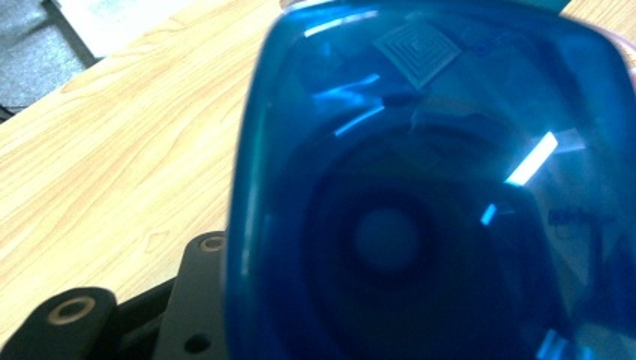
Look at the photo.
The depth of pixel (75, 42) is 119.7 centimetres.
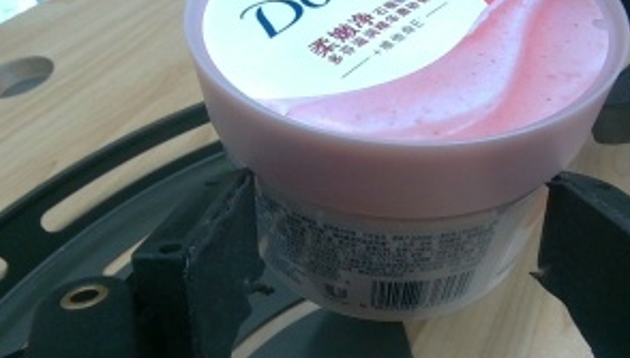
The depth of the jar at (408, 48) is 8.1 centimetres.
